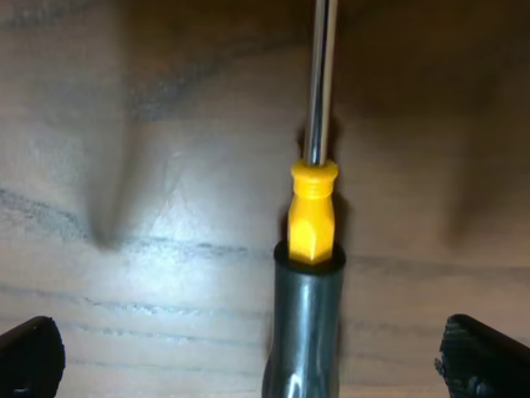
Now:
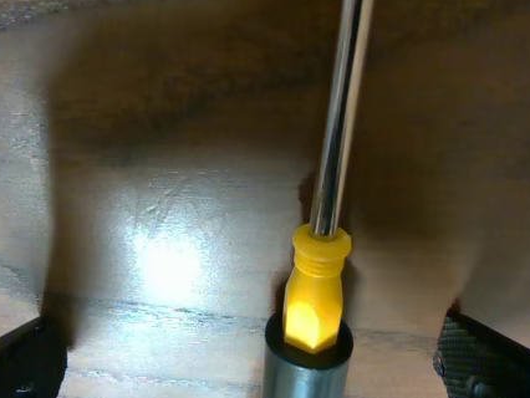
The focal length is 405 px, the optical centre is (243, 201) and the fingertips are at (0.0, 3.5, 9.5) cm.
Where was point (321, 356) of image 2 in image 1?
[319, 266]
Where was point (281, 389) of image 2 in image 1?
[289, 298]
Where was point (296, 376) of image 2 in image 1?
[300, 282]
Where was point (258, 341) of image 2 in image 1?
[268, 271]
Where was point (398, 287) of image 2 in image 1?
[384, 216]
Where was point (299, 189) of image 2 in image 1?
[295, 133]
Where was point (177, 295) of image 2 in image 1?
[199, 231]
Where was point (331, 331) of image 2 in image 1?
[326, 245]
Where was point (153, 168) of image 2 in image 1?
[177, 121]
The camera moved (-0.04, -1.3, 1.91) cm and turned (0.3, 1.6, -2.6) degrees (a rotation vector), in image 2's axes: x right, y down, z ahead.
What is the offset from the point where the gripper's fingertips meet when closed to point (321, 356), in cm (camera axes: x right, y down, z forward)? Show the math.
Same point in image 1: (319, 266)
Lens distortion: small
With the camera's turn undone = (319, 266) rotated by (-0.3, -1.6, 2.6) degrees = (304, 271)
Disparity in y = 271 − 356 = -85 px
Pixels from centre = 271 − 201 = 70 px
Depth = (focal length × move down − pixels from centre × move ahead) / disparity = (405 × (-1.3) − 70 × 1.91) / (-85) = (-526.5 − 133.7) / (-85) = -660.2 / (-85) = 7.8 cm
Right of the camera = (x − centre x) × depth / focal length = (321 − 243) × 7.8 / 405 = 1.5 cm
Down from the camera = (y − centre y) × depth / focal length = (356 − 201) × 7.8 / 405 = 3.0 cm
From the fingertips = (right, down, depth) − fingertips = (1.5, 3.0, 7.8) − (0.0, 3.5, 9.5) = (1.5, -0.5, -1.7) cm
Between the fingers? maybe
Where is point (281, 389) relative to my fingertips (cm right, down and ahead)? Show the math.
Same point in image 1: (289, 298)
Lens distortion: small
With the camera's turn undone = (289, 298) rotated by (-0.3, -1.6, 2.6) degrees = (273, 302)
Disparity in y = 302 − 389 = -87 px
Pixels from centre = 302 − 201 = 101 px
Depth = (focal length × move down − pixels from centre × move ahead) / disparity = (405 × (-1.3) − 101 × 1.91) / (-87) = (-526.5 − 192.91) / (-87) = -719.41 / (-87) = 8.3 cm
Right of the camera = (x − centre x) × depth / focal length = (281 − 243) × 8.3 / 405 = 0.8 cm
Down from the camera = (y − centre y) × depth / focal length = (389 − 201) × 8.3 / 405 = 3.9 cm
From the fingertips = (right, down, depth) − fingertips = (0.8, 3.9, 8.3) − (0.0, 3.5, 9.5) = (0.8, 0.4, -1.2) cm
Between the fingers? yes
